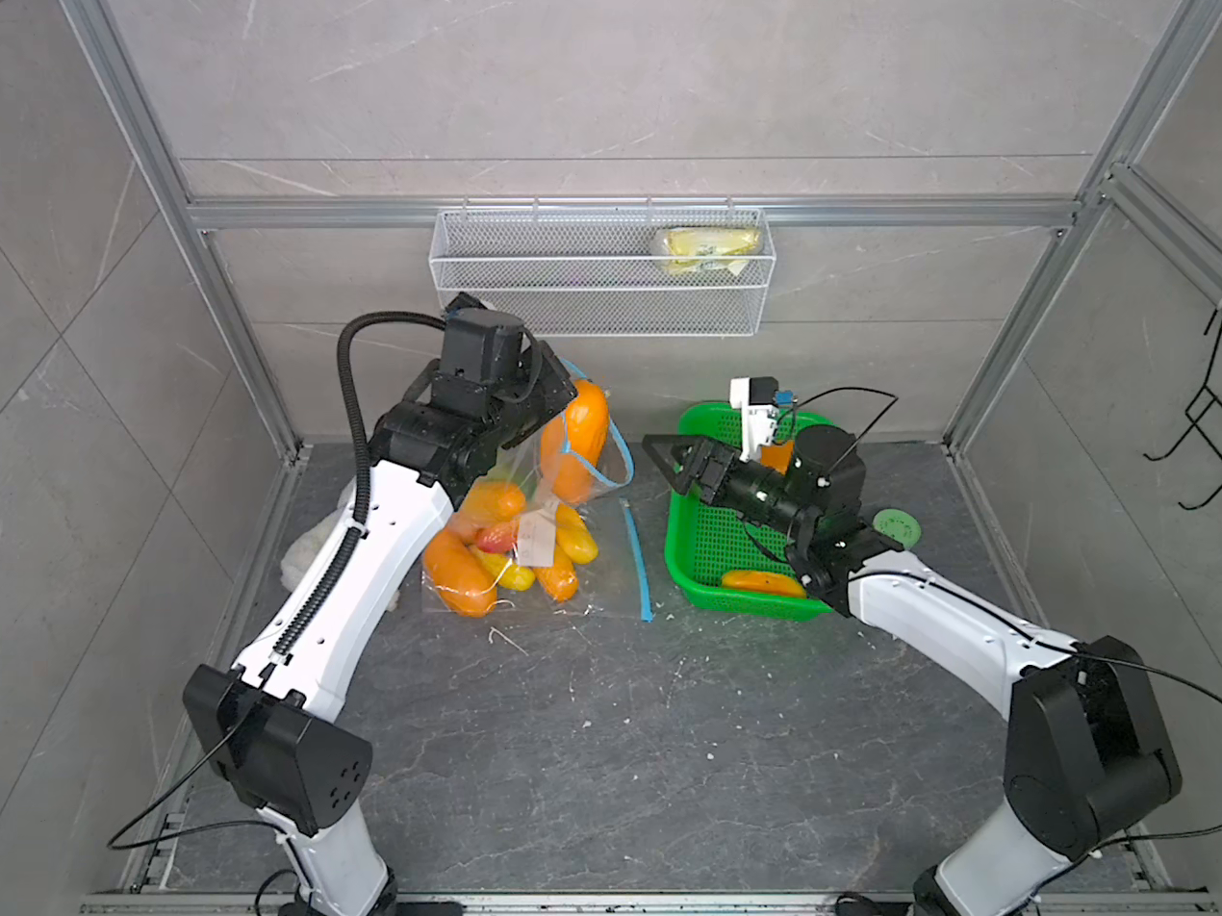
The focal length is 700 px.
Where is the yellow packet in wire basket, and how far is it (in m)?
(676, 241), 0.873 m
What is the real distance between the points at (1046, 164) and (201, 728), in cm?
111.6
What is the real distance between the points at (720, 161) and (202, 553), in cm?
90.7
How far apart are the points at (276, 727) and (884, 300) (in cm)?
99.7
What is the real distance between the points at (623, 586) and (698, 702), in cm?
18.3
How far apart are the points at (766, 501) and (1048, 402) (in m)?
0.63
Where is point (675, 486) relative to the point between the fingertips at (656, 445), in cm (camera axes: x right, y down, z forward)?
1.2, 4.9, -7.7
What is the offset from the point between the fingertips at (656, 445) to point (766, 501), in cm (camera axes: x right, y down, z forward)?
10.4, 6.5, -8.5
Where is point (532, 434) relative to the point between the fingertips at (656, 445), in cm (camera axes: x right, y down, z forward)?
-13.4, -0.3, -10.2
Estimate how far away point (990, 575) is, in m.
1.06
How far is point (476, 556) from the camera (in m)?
1.01
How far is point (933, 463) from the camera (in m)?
1.21
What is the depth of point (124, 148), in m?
0.85
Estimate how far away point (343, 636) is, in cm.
46.5
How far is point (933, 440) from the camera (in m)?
1.27
